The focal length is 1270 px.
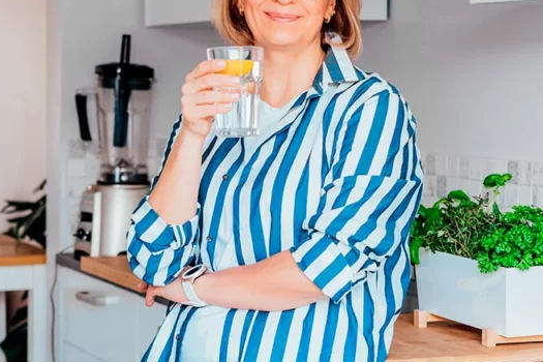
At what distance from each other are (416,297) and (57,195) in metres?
1.36

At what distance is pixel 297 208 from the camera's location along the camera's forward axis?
78.2 inches

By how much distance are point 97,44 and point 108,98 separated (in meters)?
0.18

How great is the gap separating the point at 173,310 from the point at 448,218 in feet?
1.80

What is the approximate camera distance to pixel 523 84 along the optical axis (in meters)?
2.67

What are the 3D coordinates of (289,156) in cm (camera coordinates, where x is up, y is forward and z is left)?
(4, 200, -3)

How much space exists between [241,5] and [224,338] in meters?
0.55

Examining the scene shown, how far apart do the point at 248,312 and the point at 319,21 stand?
0.48m

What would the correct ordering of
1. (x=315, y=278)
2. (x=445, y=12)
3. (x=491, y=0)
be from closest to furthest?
(x=315, y=278), (x=491, y=0), (x=445, y=12)

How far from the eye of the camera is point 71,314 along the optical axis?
3.69 m

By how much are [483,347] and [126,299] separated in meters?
1.29

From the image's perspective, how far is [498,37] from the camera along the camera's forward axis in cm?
274

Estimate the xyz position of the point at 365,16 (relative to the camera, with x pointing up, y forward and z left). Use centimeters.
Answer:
(40, 312, -23)

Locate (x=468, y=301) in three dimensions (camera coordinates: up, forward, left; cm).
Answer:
(-22, 228, -35)

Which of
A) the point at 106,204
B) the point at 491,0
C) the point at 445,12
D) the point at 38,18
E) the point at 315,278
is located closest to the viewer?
the point at 315,278

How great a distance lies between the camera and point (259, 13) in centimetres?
202

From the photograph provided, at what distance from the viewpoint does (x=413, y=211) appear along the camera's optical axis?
6.51ft

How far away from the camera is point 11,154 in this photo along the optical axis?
6.79 metres

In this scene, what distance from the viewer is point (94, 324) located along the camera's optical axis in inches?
138

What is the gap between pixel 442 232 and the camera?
2.34m

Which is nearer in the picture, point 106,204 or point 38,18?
point 106,204

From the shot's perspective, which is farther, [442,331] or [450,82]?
[450,82]

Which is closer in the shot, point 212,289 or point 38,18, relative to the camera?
point 212,289
